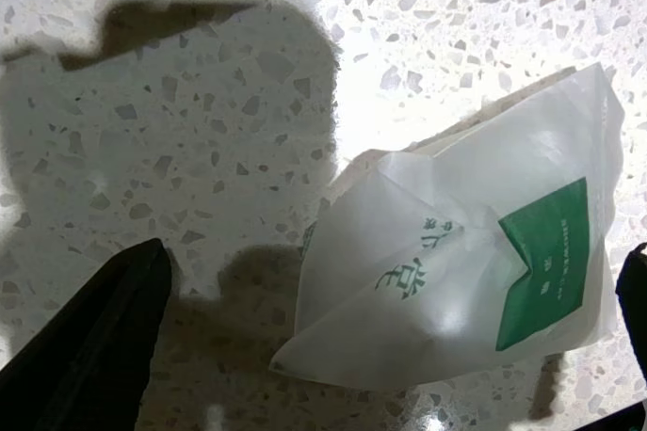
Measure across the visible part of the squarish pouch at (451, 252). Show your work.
True size ≈ 4.8 cm
Endpoints: (407, 150), (501, 365)
Size in pixels = √((501 − 407)² + (365 − 150)²) = 235 px
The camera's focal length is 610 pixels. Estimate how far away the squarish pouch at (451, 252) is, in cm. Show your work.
Distance from the camera = focal length × true size ÷ size in pixels = 610 × 4.8 ÷ 235 = 12.5 cm
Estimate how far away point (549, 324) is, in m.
0.128
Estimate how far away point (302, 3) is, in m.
0.129
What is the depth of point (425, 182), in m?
0.122
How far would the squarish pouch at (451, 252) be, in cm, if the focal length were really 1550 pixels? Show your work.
Distance from the camera = focal length × true size ÷ size in pixels = 1550 × 4.8 ÷ 235 = 31.7 cm
